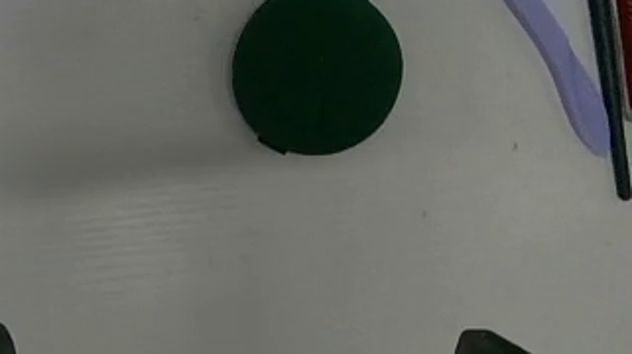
(1) If this photo were printed on thin paper and viewed through the back against a light, would the green compact seen at column 316, row 69 appear to the right or left of the lilac stick seen at column 538, row 16?
Solution: right
(2) Sliding the lilac stick seen at column 538, row 16 toward the green compact seen at column 316, row 69? Push it left or right, as the camera sees it?
Solution: left
